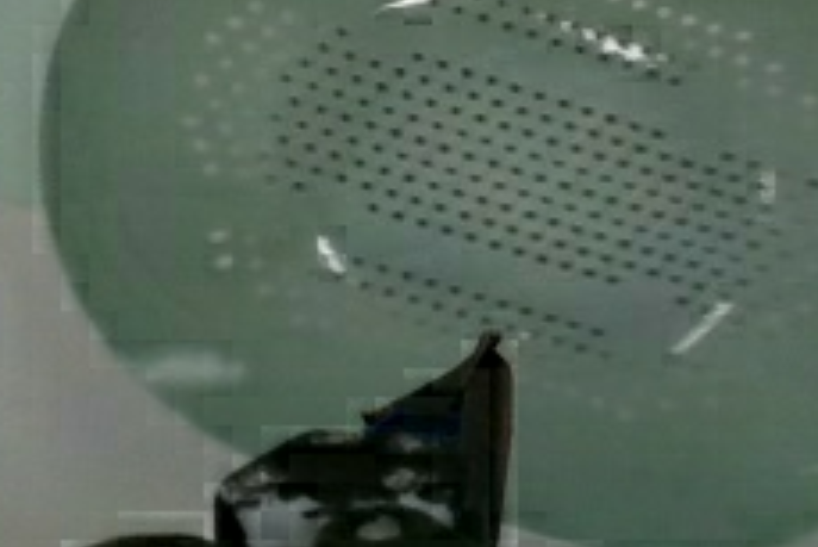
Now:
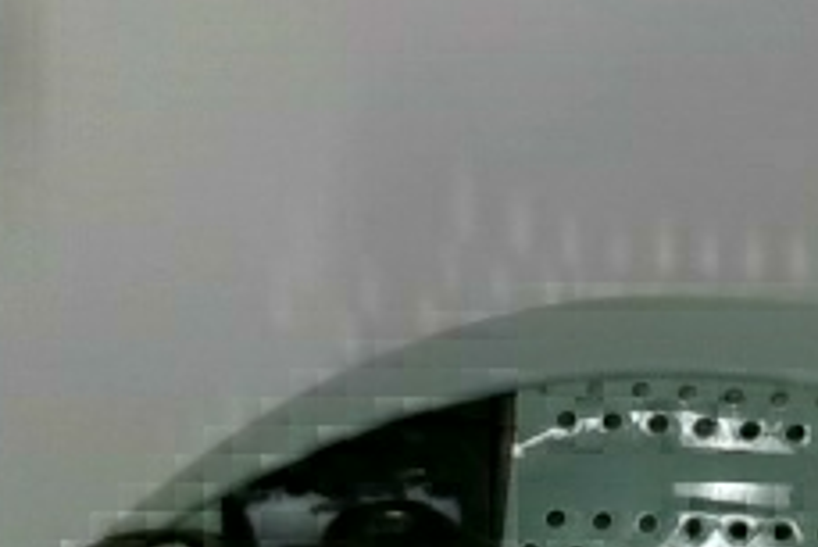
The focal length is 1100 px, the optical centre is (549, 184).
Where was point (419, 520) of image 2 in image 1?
on the gripper
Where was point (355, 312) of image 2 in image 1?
out of view
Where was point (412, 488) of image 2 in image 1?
on the gripper
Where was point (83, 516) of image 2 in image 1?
out of view
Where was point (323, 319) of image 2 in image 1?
out of view
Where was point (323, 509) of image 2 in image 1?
on the gripper
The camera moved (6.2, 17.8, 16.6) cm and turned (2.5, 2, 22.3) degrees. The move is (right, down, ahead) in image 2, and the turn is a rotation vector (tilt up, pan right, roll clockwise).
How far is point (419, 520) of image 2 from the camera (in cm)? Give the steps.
Same point in image 1: it moves with the camera, so can't triangulate
Depth ≈ 10.2 cm
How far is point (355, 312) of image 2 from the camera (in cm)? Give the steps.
Same point in image 1: out of view, so can't triangulate
Depth ≈ 19.6 cm
